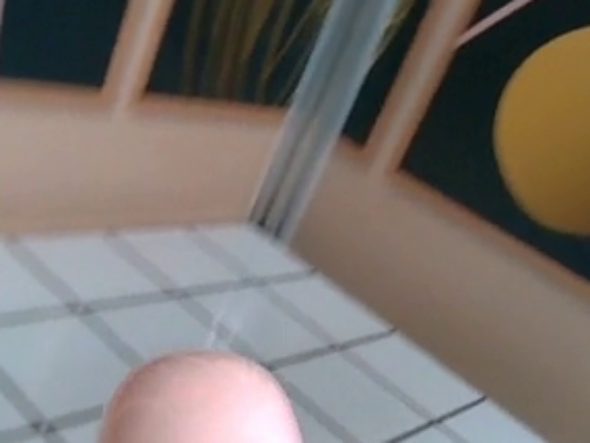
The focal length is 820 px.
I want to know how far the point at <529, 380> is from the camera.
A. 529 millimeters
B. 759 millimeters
B
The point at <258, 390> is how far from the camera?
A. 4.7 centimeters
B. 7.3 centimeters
B
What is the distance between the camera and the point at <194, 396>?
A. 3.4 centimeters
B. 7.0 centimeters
B
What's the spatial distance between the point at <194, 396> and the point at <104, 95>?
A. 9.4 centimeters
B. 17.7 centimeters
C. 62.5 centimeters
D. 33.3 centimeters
C
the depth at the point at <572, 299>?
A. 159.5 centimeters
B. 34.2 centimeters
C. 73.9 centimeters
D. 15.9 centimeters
C
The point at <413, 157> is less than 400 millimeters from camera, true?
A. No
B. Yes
A
